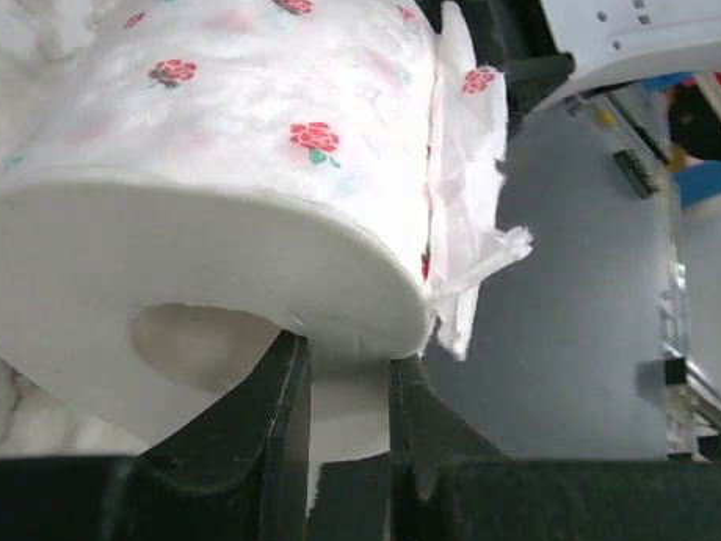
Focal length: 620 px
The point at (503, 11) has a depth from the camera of 13 inches.
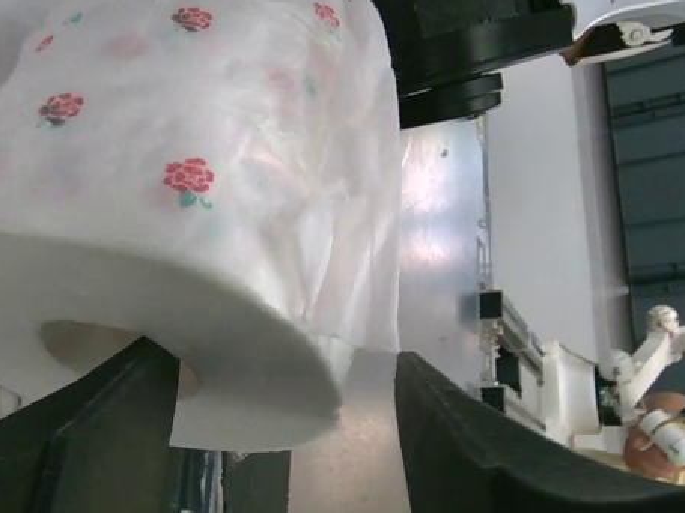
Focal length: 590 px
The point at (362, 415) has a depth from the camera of 15 inches.
